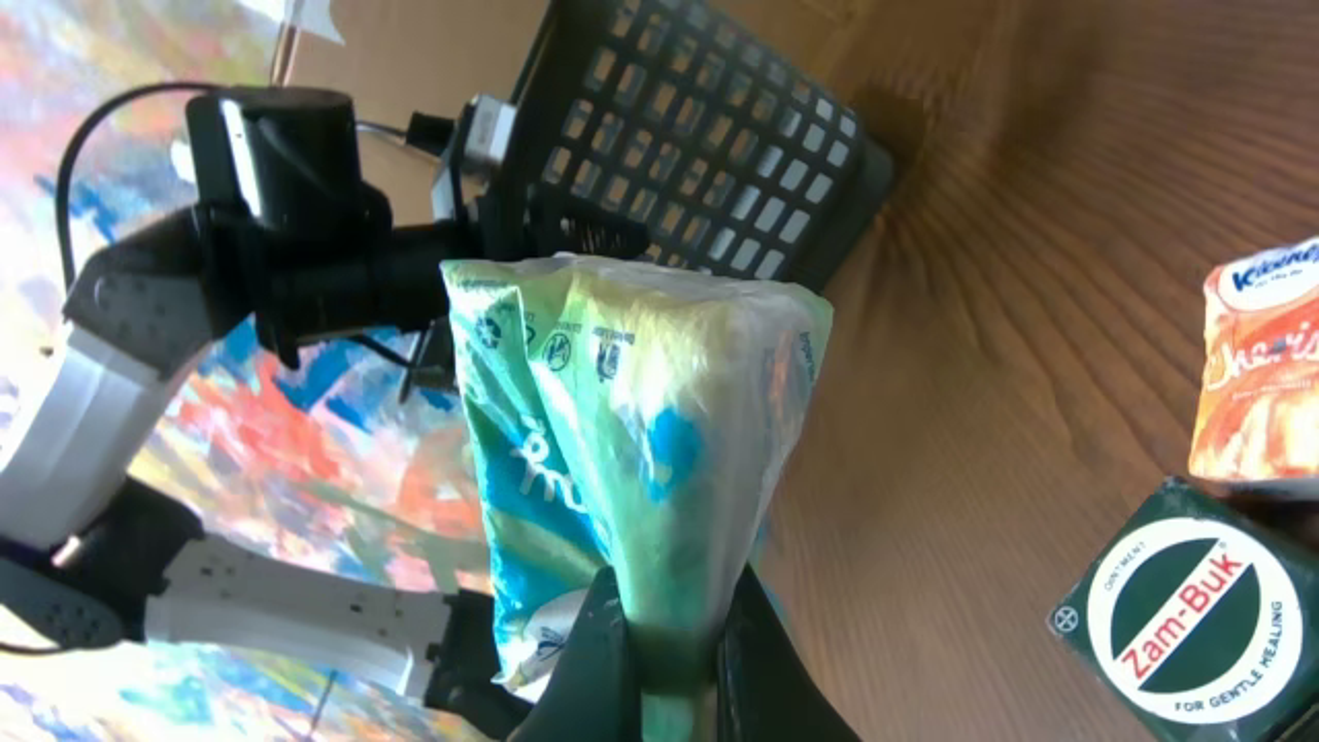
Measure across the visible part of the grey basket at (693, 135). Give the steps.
True size: about 26.8 cm
Edge pixels: (539, 40), (852, 243)
Size in the image = sqrt((852 - 539)^2 + (243 - 40)^2) = 373 px
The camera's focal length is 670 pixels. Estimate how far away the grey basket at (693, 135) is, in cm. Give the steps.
Distance = focal length * true size / size in the image = 670 * 26.8 / 373 = 48.1 cm
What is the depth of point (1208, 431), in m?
0.196
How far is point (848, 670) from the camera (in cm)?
33.6
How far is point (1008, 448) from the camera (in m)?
0.299
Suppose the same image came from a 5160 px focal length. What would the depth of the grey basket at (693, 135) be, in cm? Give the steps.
Distance = focal length * true size / size in the image = 5160 * 26.8 / 373 = 370.7 cm
